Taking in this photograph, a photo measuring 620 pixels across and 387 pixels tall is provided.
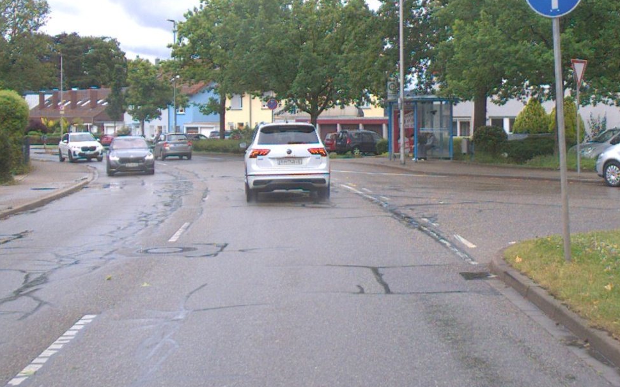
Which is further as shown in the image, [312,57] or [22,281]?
[312,57]

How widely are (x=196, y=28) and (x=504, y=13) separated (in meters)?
33.9

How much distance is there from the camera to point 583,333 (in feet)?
24.7

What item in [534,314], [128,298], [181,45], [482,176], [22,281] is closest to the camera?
[534,314]

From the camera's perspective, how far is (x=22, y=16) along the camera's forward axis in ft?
233

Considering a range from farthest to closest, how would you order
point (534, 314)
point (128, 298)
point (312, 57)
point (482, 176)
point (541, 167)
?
point (312, 57), point (541, 167), point (482, 176), point (128, 298), point (534, 314)

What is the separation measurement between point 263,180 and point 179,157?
35.5m

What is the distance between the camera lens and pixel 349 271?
35.8 feet

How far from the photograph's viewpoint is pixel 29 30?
70.2 meters

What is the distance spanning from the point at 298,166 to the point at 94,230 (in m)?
5.78

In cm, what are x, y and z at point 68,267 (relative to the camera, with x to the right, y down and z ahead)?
(-274, 80, 1189)

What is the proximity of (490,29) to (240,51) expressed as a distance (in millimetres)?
30096

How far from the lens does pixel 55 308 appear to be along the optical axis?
29.6 ft

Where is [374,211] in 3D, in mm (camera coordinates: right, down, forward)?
(1182, 303, 18747)

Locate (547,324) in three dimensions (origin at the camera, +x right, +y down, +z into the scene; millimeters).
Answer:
(1793, 939, 7819)

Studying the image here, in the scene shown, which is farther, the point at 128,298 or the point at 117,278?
the point at 117,278

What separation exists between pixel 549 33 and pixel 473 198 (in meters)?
12.0

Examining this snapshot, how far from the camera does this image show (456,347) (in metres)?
7.19

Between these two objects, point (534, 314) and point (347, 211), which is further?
point (347, 211)

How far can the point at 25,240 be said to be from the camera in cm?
1544

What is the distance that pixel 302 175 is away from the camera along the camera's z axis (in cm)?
2135

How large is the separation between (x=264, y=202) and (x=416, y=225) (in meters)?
6.39

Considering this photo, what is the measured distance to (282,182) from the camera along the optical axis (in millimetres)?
21178
